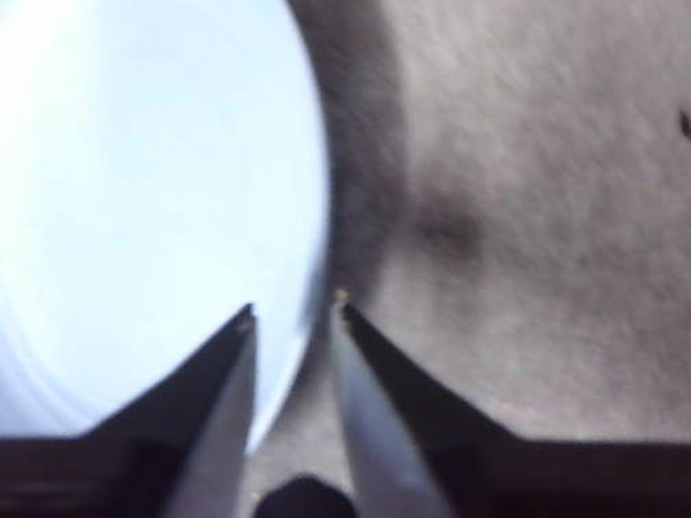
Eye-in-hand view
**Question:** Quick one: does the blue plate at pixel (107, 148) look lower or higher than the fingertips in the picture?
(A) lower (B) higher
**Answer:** B

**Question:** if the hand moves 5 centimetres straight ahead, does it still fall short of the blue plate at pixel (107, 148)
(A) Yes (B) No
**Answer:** A

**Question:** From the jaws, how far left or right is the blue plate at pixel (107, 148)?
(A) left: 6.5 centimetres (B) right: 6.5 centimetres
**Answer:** A

